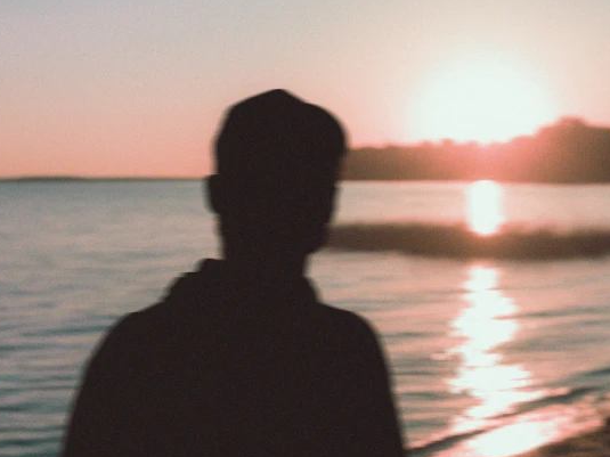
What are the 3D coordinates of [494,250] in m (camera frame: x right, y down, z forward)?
(10.23, 1.17, 54.05)

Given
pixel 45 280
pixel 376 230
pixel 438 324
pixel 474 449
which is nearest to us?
pixel 474 449

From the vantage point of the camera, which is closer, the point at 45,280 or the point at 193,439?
the point at 193,439

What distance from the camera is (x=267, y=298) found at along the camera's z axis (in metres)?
1.91

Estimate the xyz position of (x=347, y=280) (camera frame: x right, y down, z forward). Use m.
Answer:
(1.72, 2.15, 40.76)

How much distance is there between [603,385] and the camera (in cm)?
1761

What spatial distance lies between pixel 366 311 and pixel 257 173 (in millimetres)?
29046

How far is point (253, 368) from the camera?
1.91 meters

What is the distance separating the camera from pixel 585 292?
35.1 m

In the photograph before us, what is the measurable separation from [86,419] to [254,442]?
341mm

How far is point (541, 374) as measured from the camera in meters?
19.1

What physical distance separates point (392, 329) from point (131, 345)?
24.8 m

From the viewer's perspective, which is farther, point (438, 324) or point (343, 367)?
point (438, 324)

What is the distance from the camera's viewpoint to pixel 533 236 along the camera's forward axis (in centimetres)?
5962

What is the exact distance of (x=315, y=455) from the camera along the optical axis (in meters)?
1.91

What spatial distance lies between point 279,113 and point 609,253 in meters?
53.4

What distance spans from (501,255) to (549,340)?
28.9 metres

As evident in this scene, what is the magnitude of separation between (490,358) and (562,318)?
7584 mm

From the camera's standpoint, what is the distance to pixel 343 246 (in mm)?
57999

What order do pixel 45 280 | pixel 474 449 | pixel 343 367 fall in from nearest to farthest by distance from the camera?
1. pixel 343 367
2. pixel 474 449
3. pixel 45 280

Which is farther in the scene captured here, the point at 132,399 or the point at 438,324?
the point at 438,324

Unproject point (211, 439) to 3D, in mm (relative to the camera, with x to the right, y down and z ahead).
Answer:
(-181, 408, 1920)

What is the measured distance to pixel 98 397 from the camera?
1952 millimetres
